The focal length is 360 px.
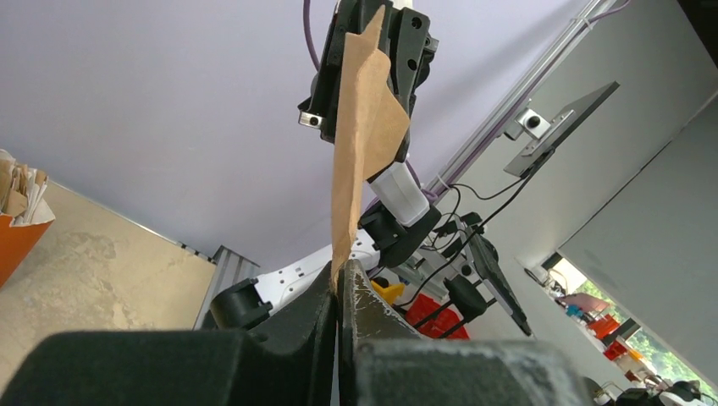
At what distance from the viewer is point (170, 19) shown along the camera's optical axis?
0.603 m

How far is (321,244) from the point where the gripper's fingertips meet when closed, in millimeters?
715

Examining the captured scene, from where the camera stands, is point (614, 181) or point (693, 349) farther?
point (614, 181)

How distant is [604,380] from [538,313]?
22.89 inches

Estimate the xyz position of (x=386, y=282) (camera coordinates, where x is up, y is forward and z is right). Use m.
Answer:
(-0.215, 1.036, 0.063)

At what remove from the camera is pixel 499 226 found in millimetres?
2838

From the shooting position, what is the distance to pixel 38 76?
2.000 feet

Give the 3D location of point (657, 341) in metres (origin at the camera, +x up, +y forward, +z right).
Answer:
(-0.819, 2.184, 1.778)

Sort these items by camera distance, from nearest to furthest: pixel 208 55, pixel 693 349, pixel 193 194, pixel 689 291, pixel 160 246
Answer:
pixel 208 55, pixel 160 246, pixel 193 194, pixel 693 349, pixel 689 291

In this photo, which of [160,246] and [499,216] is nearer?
[160,246]

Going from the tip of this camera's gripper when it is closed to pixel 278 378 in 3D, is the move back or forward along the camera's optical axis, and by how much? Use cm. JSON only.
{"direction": "back", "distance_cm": 10.2}

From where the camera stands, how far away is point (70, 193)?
653 mm

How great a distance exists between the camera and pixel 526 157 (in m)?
0.724

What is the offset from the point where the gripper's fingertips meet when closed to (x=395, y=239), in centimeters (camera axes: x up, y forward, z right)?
(-2.8, 43.5, 5.8)

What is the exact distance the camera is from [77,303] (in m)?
0.503

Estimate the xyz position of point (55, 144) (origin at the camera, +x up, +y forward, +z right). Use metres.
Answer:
(0.114, 0.659, -0.566)

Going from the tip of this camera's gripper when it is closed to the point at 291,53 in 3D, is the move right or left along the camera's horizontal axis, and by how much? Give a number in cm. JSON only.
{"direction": "left", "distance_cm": 12.4}

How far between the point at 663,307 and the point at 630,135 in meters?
1.247

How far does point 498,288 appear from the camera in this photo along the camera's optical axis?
2.098 ft

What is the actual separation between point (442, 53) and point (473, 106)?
12.8cm

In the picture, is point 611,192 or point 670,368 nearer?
point 670,368

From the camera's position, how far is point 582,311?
8.443 ft

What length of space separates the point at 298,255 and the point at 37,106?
55.4 centimetres

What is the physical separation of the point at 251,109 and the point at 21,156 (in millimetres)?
424

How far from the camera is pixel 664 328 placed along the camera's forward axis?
2179 millimetres

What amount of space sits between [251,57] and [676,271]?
9.245 feet

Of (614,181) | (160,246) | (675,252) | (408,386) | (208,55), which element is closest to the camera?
(408,386)
